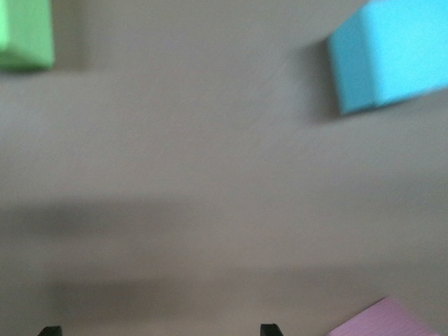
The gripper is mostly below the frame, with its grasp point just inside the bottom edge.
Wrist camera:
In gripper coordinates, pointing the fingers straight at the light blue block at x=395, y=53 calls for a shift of 13.4 cm right and 14.5 cm up.
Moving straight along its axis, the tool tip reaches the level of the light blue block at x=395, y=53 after 4.5 cm.
